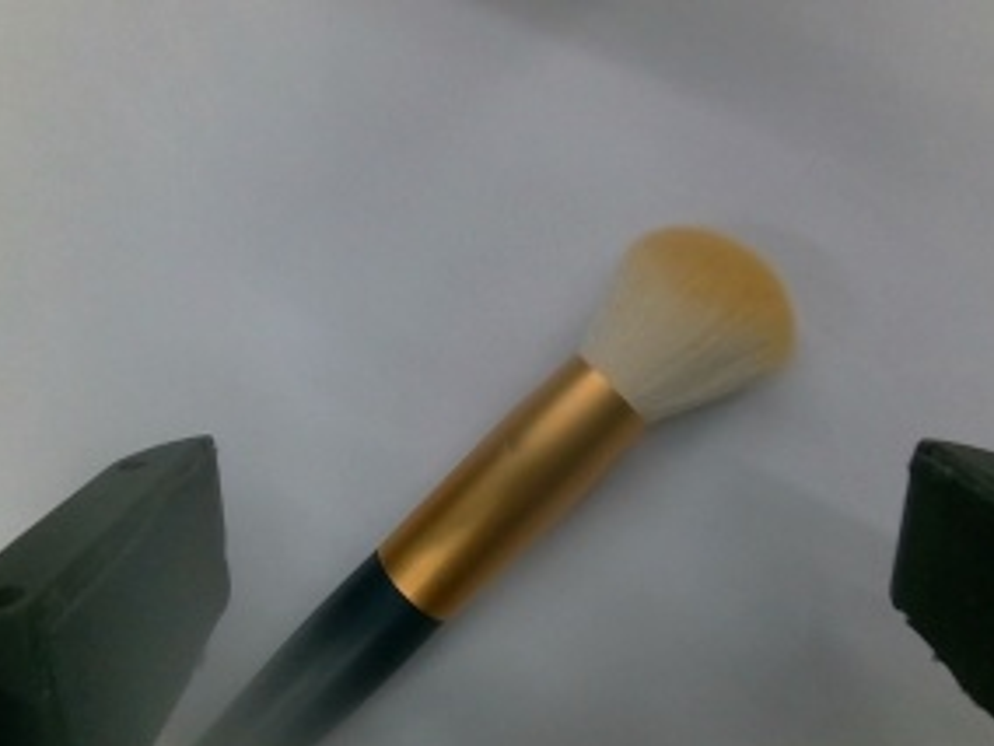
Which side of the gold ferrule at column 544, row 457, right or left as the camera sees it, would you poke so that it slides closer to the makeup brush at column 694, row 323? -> left
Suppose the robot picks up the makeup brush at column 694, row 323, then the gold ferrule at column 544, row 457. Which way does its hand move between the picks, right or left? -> left
